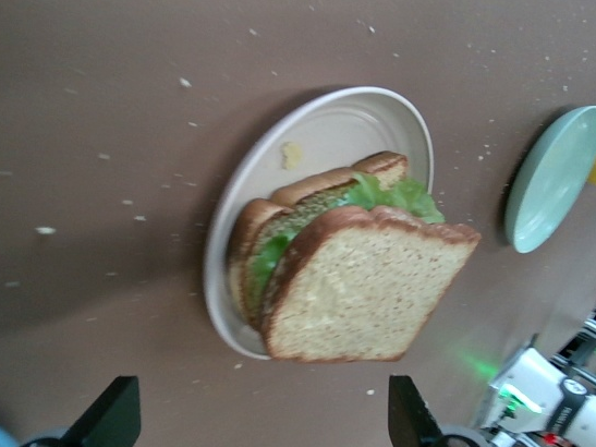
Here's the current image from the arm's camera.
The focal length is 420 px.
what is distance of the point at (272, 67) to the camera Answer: 23.2 cm
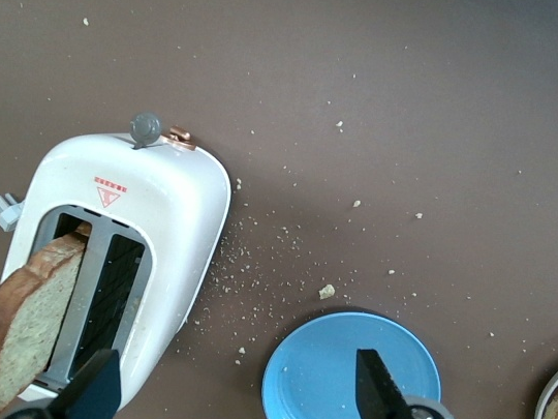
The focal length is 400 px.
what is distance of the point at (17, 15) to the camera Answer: 40.8 cm
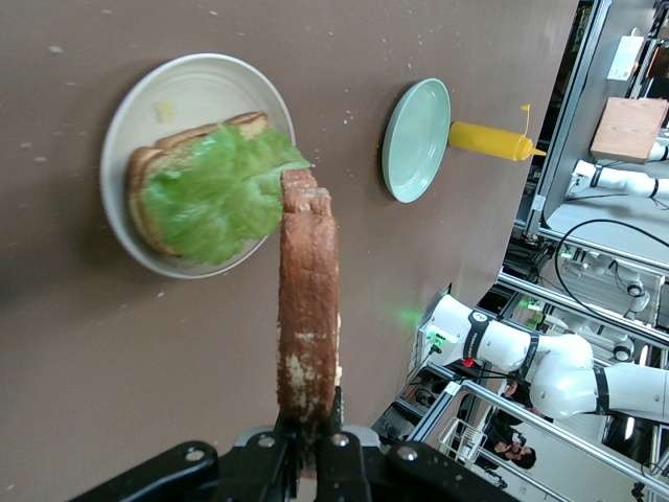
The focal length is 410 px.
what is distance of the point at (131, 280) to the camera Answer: 36.3 cm
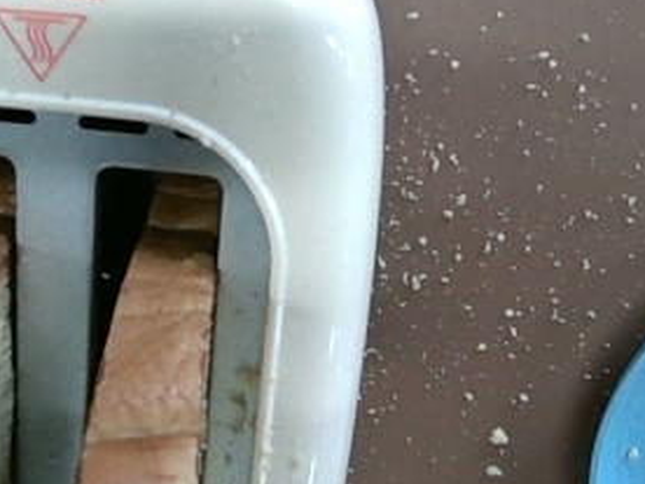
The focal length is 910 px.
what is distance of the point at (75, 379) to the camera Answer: 19.3 cm
